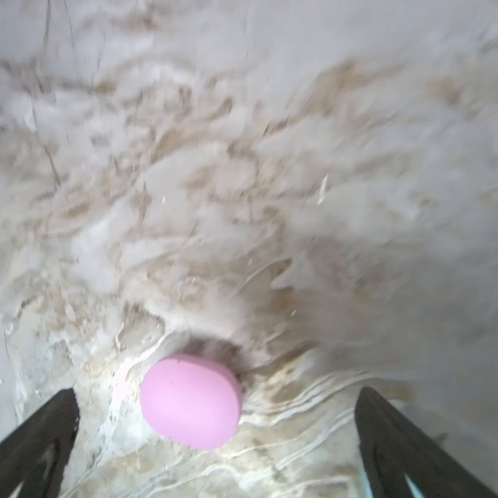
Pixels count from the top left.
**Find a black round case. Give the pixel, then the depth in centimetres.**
I don't see the black round case anywhere in the frame.

